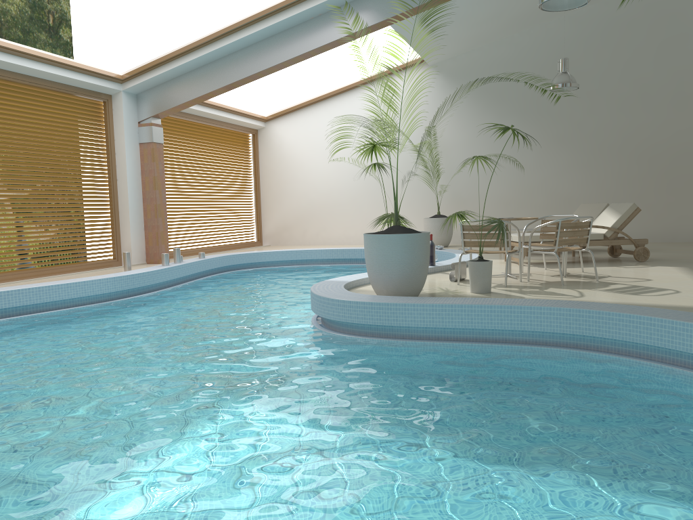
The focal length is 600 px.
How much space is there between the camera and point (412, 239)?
5651 millimetres

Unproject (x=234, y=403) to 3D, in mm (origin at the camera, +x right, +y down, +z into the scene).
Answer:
(-676, 868, 3624)

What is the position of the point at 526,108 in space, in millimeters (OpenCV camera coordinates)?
(3980, -3338, 13245)

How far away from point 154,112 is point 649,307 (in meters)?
8.90

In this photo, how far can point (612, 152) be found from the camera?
12735 millimetres

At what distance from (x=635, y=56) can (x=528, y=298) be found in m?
9.67

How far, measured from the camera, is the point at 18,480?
8.70 feet

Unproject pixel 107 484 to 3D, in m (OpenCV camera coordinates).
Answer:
(-1.03, 0.97, 2.59)

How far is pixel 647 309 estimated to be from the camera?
4461 mm

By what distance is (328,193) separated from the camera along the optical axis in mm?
15010

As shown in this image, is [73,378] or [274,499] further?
[73,378]

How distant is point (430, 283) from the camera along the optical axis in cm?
701

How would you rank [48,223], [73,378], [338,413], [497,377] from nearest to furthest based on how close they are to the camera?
[338,413] → [497,377] → [73,378] → [48,223]

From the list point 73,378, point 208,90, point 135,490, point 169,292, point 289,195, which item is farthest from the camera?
point 289,195

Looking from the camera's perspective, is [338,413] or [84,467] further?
[338,413]

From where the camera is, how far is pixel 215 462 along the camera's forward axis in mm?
2776

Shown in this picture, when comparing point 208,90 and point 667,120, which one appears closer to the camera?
point 208,90

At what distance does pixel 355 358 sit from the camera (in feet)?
15.2

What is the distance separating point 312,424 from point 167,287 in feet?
22.3

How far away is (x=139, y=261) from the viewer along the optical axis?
427 inches

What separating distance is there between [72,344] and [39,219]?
4749 millimetres

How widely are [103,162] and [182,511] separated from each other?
953 cm

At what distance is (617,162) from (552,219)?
1.74m
